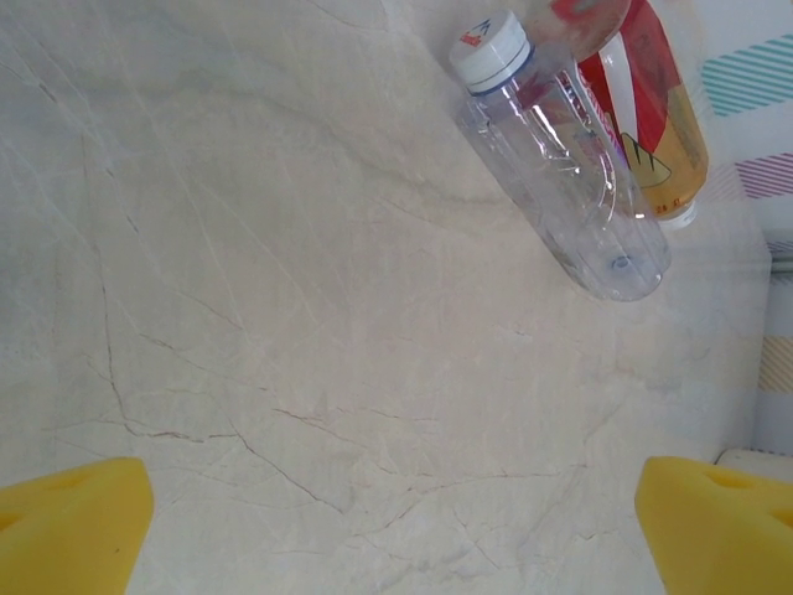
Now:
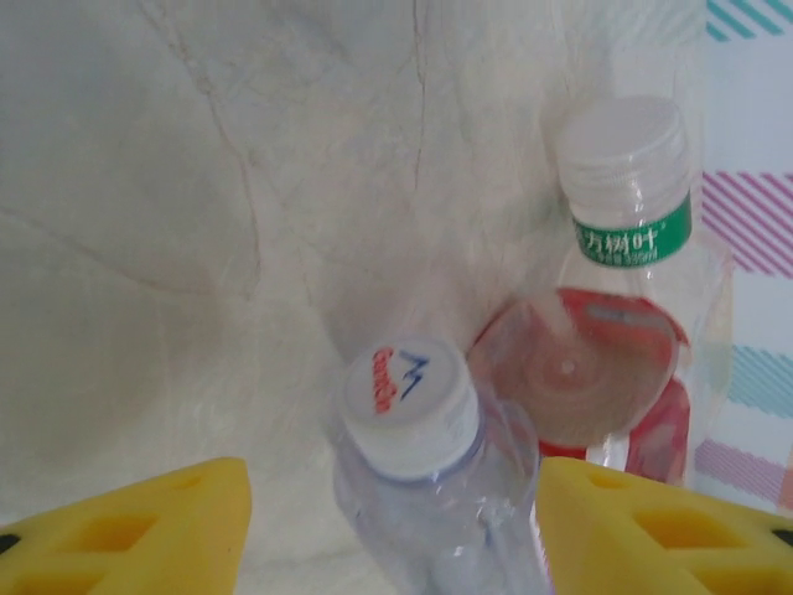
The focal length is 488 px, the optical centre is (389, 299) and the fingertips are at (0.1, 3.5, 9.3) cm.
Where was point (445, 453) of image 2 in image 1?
[515, 54]
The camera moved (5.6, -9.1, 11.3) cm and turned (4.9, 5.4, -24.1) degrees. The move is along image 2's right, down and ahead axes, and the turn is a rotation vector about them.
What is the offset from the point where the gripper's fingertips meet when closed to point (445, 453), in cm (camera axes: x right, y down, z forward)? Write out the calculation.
In image 1: (515, 54)
Lens distortion: small
Without the rotation = (515, 54) rotated by (-4.9, -5.4, 24.1) degrees = (540, 167)
Shift in y = 167 - 453 = -286 px
Pixels from centre = 167 - 299 = -132 px
Depth = (focal length * move down - pixels from centre * move ahead) / shift = (488 * (-9.1) - (-132) * 11.3) / (-286) = (-4440.8 - (-1491.6)) / (-286) = -2949.2 / (-286) = 10.3 cm
Right of the camera = (x - centre x) * depth / focal length = (445 - 389) * 10.3 / 488 = 1.2 cm
Down from the camera = (y - centre y) * depth / focal length = (453 - 299) * 10.3 / 488 = 3.3 cm
From the fingertips = (right, down, depth) - fingertips = (1.2, 3.3, 10.3) - (0.1, 3.5, 9.3) = (1.1, -0.2, 1.0) cm
Between the fingers? maybe
